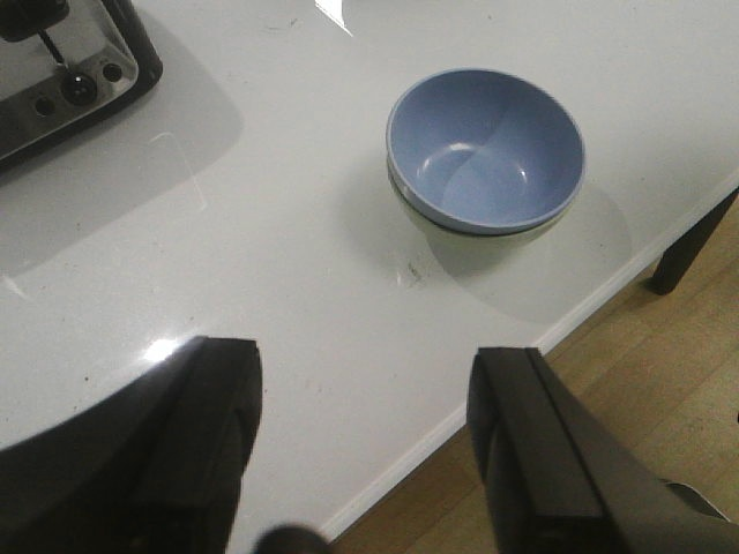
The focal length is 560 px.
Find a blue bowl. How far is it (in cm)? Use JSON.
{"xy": [486, 152], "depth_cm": 43.2}
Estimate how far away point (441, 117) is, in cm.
42.2
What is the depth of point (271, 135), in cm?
48.7
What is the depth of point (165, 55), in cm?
55.1
